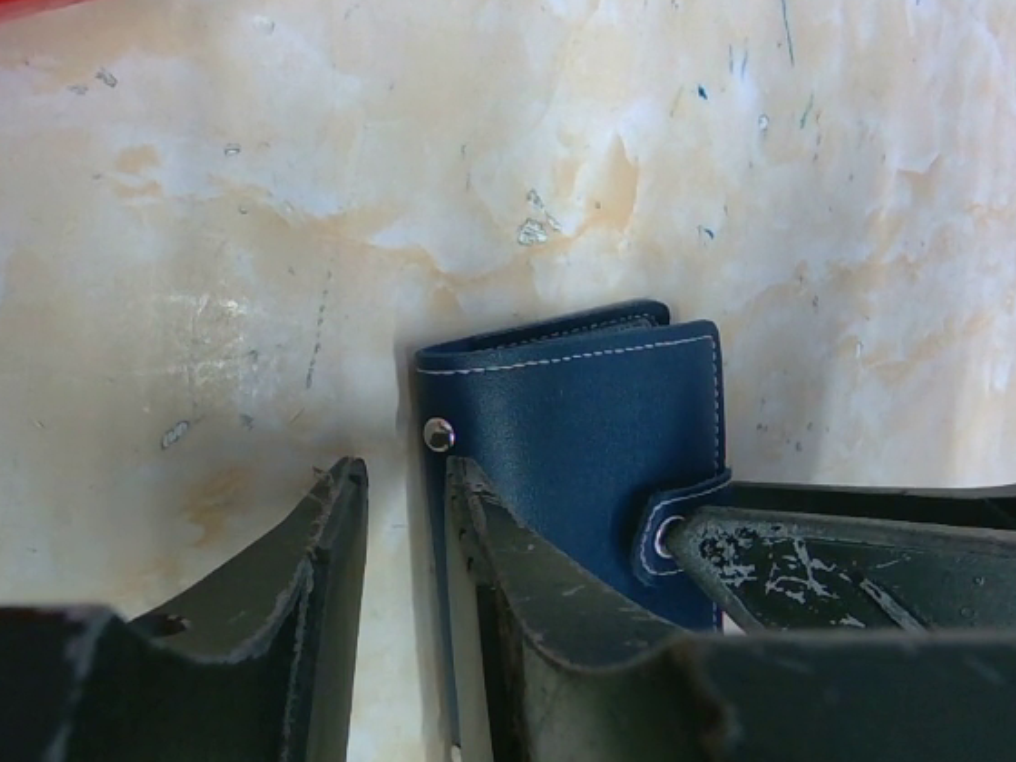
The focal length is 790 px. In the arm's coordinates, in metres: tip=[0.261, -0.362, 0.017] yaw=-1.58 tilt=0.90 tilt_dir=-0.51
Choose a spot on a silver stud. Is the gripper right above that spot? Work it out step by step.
Silver stud: pixel (436, 429)
Spot straight below the gripper: (377, 468)
Gap right in the image ≈ 0.011 m
Gap up in the image ≈ 0.008 m
Image right, in the arm's axes = (cos(yaw), sin(yaw)) = (cos(-1.58), sin(-1.58)) = (-0.009, -1.000)
Image up, in the arm's axes = (-sin(yaw), cos(yaw)) = (1.000, -0.009)
Move = gap right × image right + gap up × image up = 0.011 × (-0.009, -1.000) + 0.008 × (1.000, -0.009) = (0.008, -0.011) m
Goal = tip + move = (0.261, -0.362) + (0.008, -0.011) = (0.269, -0.373) m
Distance to move = √(0.008² + (-0.011)²) = 0.014 m
Lined up (within 0.02 m)? 0.014 < 0.02, so yes
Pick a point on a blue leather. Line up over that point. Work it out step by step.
Blue leather: pixel (576, 398)
Spot straight below the gripper: (377, 468)
Gap right in the image ≈ 0.041 m
Gap up in the image ≈ 0.012 m
Image right, in the arm's axes = (cos(yaw), sin(yaw)) = (cos(-1.58), sin(-1.58)) = (-0.009, -1.000)
Image up, in the arm's axes = (-sin(yaw), cos(yaw)) = (1.000, -0.009)
Move = gap right × image right + gap up × image up = 0.041 × (-0.009, -1.000) + 0.012 × (1.000, -0.009) = (0.012, -0.041) m
Goal = tip + move = (0.261, -0.362) + (0.012, -0.041) = (0.273, -0.403) m
Distance to move = √(0.012² + (-0.041)²) = 0.043 m
Already lined up (within 0.02 m)? 0.043 ≥ 0.02, so no
